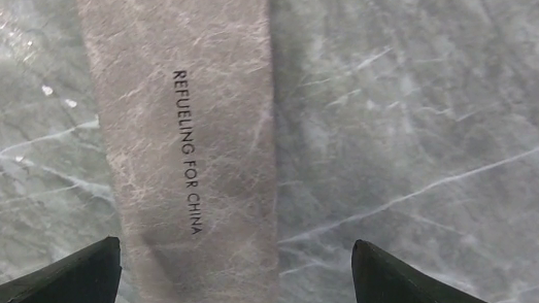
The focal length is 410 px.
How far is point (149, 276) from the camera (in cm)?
17.8
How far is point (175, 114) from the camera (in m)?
0.150
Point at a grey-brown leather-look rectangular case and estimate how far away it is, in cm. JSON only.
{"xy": [175, 23], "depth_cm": 13.7}
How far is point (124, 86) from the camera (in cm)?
14.4
